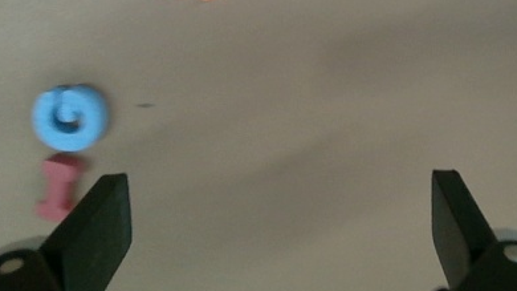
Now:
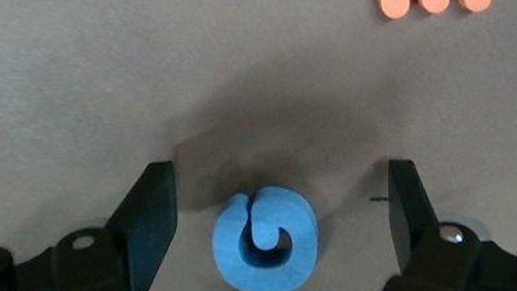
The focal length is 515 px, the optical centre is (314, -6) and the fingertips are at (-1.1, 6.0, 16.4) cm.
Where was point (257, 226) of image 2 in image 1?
[62, 106]
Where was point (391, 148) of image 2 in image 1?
[149, 76]
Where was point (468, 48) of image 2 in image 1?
[204, 21]
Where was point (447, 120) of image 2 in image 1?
[179, 62]
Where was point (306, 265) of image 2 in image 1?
[94, 136]
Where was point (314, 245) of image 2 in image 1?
[101, 125]
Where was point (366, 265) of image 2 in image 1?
[135, 145]
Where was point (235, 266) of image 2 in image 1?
[44, 129]
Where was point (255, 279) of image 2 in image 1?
[57, 139]
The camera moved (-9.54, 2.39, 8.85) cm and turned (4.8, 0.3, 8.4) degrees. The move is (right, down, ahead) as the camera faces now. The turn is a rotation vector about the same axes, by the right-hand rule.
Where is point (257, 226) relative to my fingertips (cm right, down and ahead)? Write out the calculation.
In image 1: (62, 106)
Lens distortion: small
Without the rotation = (62, 106) rotated by (-4.8, -0.3, -8.4) degrees = (75, 190)
Parallax in x = 75 - 257 = -182 px
Pixels from centre = 75 - 314 = -239 px
Depth = (focal length * move right - pixels from centre * move ahead) / parallax = (515 * (-9.54) - (-239) * 8.85) / (-182) = (-4913.1 - (-2115.15)) / (-182) = -2797.95 / (-182) = 15.4 cm
Right of the camera = (x - centre x) * depth / focal length = (257 - 314) * 15.4 / 515 = -1.7 cm
Down from the camera = (y - centre y) * depth / focal length = (226 - (-6)) * 15.4 / 515 = 6.9 cm
Offset = (right, down, depth) - fingertips = (-1.7, 6.9, 15.4) - (-1.1, 6.0, 16.4) = (-0.6, 0.9, -1.0) cm
Would closing now pinch that exact spot? yes
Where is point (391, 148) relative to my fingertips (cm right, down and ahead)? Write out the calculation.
In image 1: (149, 76)
Lens distortion: small
Without the rotation = (149, 76) rotated by (-4.8, -0.3, -8.4) degrees = (160, 145)
Parallax in x = 160 - 391 = -231 px
Pixels from centre = 160 - 314 = -154 px
Depth = (focal length * move right - pixels from centre * move ahead) / parallax = (515 * (-9.54) - (-154) * 8.85) / (-231) = (-4913.1 - (-1362.9)) / (-231) = -3550.2 / (-231) = 15.4 cm
Right of the camera = (x - centre x) * depth / focal length = (391 - 314) * 15.4 / 515 = 2.3 cm
Down from the camera = (y - centre y) * depth / focal length = (148 - (-6)) * 15.4 / 515 = 4.6 cm
Offset = (right, down, depth) - fingertips = (2.3, 4.6, 15.4) - (-1.1, 6.0, 16.4) = (3.4, -1.4, -1.0) cm
Would closing now pinch that exact spot? maybe
